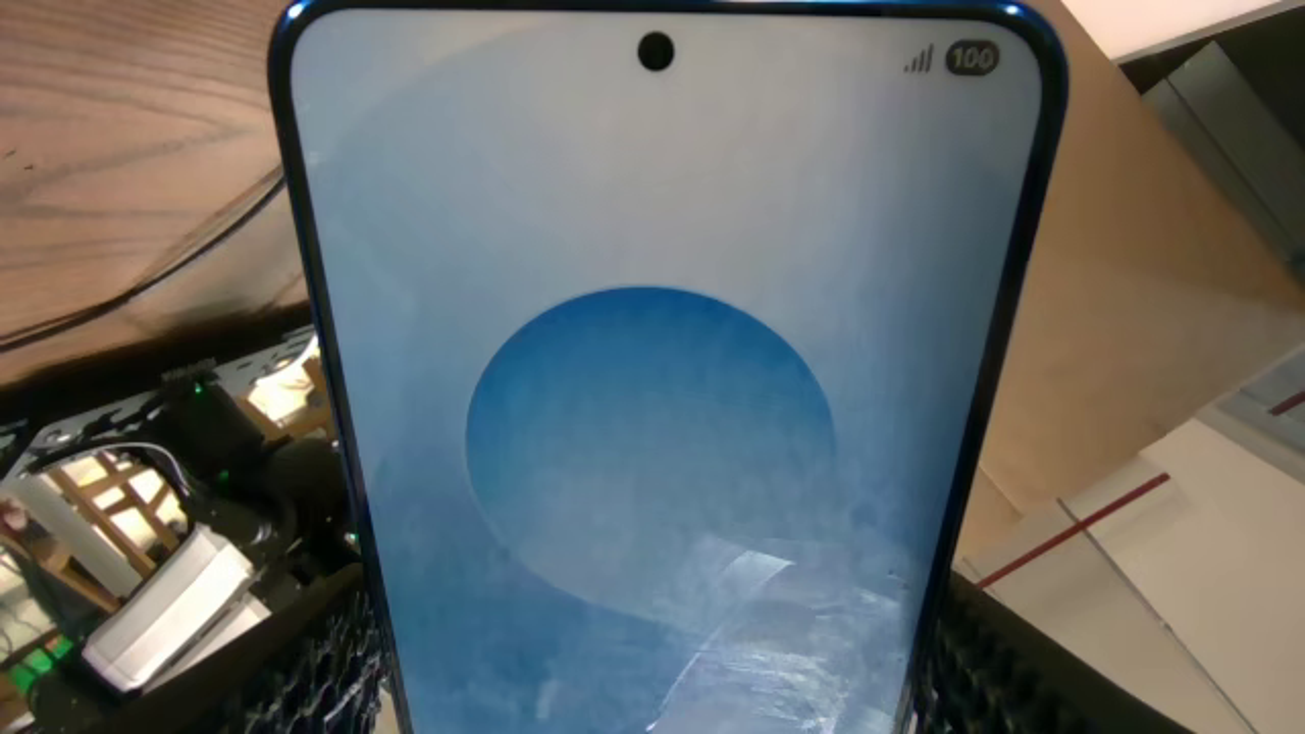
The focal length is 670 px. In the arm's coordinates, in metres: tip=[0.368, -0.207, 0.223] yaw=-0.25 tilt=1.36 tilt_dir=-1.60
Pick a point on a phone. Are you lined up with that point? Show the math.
Phone: at (653, 388)
Where the gripper would land, going straight down: (650, 601)
Gap right in the picture ≈ 0.024 m
Gap up in the picture ≈ 0.015 m
Picture right, in the arm's axes = (cos(yaw), sin(yaw)) = (cos(-0.25), sin(-0.25)) = (0.969, -0.247)
Picture up, in the arm's axes = (-sin(yaw), cos(yaw)) = (0.247, 0.969)
Move = gap right × picture right + gap up × picture up = 0.024 × (0.969, -0.247) + 0.015 × (0.247, 0.969) = (0.027, 0.009) m
Goal = tip + move = (0.368, -0.207) + (0.027, 0.009) = (0.395, -0.198) m
Distance to move = √(0.027² + 0.009²) = 0.028 m
Lined up (within 0.02 m)? 0.028 ≥ 0.02, so no
